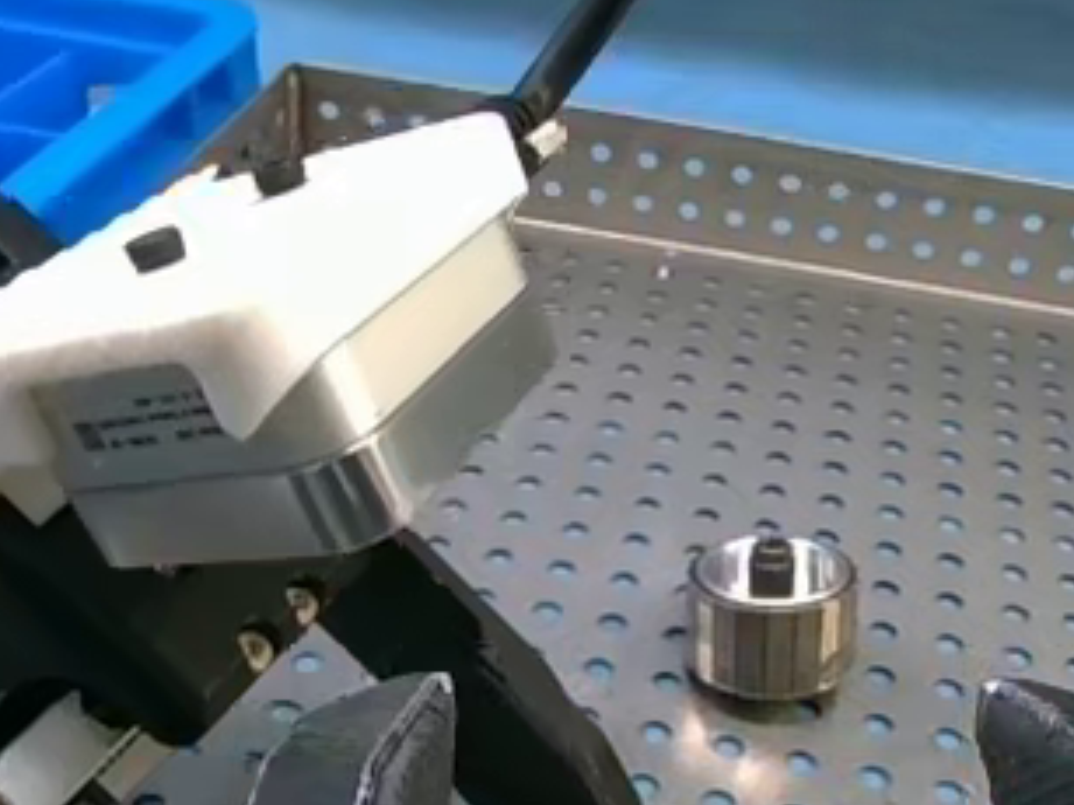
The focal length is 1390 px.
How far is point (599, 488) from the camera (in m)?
0.35
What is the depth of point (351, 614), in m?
0.23
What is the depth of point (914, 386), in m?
0.40
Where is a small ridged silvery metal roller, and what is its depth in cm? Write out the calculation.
Position in the image: (767, 596)
Edges: (690, 619), (855, 619)
Size in pixels = 855 - 690 = 165 px
True size ≈ 3.4 cm
Depth = focal length × true size / size in pixels = 1390 × 3.4 / 165 = 28.6 cm
